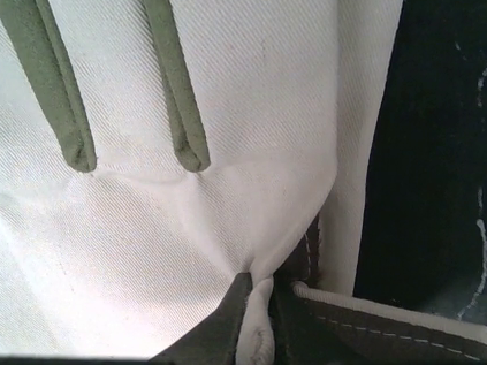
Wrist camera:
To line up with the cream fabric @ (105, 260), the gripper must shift left.
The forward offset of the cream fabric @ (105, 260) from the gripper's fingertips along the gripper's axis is 0.7 centimeters.
